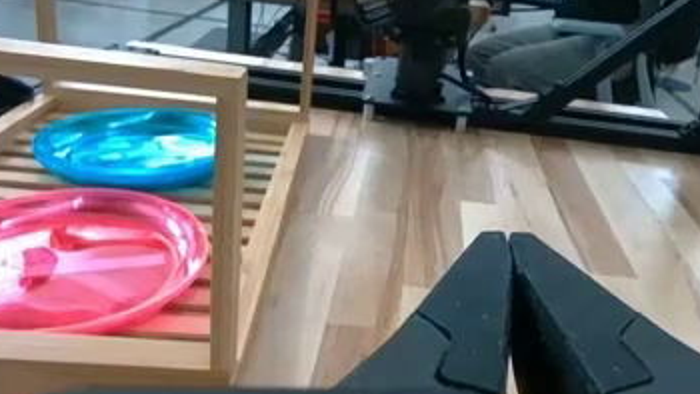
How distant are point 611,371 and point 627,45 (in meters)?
0.72

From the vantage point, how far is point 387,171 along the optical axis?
60.7 centimetres

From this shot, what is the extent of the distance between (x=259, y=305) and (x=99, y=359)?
0.10 metres

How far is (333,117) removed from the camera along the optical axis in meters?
0.73

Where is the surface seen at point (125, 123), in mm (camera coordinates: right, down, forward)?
(-198, -68, 615)

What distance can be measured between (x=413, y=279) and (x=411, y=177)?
0.17 meters

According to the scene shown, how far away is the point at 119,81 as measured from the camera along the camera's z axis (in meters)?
0.26

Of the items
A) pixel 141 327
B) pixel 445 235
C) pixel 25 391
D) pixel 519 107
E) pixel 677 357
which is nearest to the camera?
pixel 677 357

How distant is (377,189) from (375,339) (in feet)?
0.67

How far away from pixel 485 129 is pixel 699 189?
24.5 cm

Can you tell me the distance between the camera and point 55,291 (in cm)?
39.7

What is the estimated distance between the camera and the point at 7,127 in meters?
0.59

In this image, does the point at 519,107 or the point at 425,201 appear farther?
the point at 519,107

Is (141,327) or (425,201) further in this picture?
(425,201)

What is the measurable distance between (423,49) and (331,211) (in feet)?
0.93

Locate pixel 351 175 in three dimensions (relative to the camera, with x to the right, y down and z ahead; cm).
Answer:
(0.3, -2.0, 59.0)

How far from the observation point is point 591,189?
0.61 meters

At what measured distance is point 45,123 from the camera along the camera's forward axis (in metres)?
0.64

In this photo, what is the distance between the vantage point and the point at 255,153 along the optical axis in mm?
617

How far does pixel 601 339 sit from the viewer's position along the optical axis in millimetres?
66

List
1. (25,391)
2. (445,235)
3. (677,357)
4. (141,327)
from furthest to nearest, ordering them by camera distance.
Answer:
(445,235), (141,327), (25,391), (677,357)

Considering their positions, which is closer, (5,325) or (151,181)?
(5,325)

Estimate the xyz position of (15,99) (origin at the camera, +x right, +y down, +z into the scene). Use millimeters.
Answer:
(-304, -92, 644)
